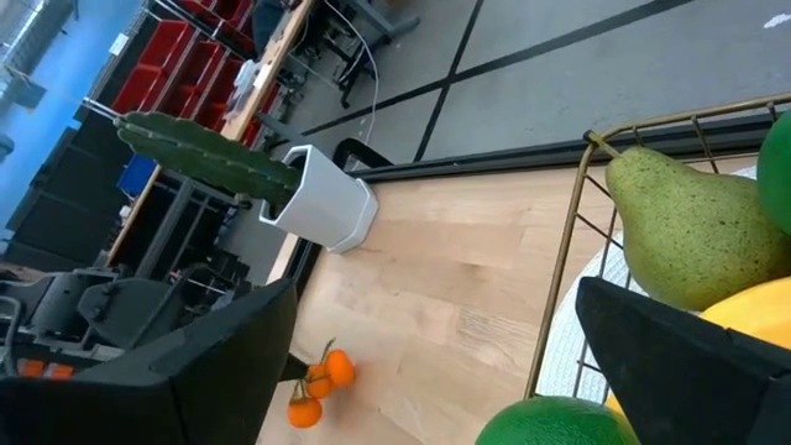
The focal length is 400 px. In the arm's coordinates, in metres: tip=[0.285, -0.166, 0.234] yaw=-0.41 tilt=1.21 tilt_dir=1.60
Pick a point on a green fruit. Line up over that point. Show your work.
Green fruit: pixel (548, 420)
Going straight down, the gripper lands at: (718, 420)
Offset right in the image ≈ -0.022 m
Offset up in the image ≈ -0.018 m
Image right, in the arm's axes = (cos(yaw), sin(yaw)) = (cos(-0.41), sin(-0.41)) = (0.917, -0.399)
Image up, in the arm's axes = (-sin(yaw), cos(yaw)) = (0.399, 0.917)
Move = offset right × image right + offset up × image up = -0.022 × (0.917, -0.399) + (-0.018) × (0.399, 0.917) = (-0.027, -0.008) m
Goal = tip + move = (0.285, -0.166) + (-0.027, -0.008) = (0.258, -0.174) m
Distance to move = √((-0.027)² + (-0.008)²) = 0.028 m
Already lined up (within 0.02 m)? 0.028 ≥ 0.02, so no
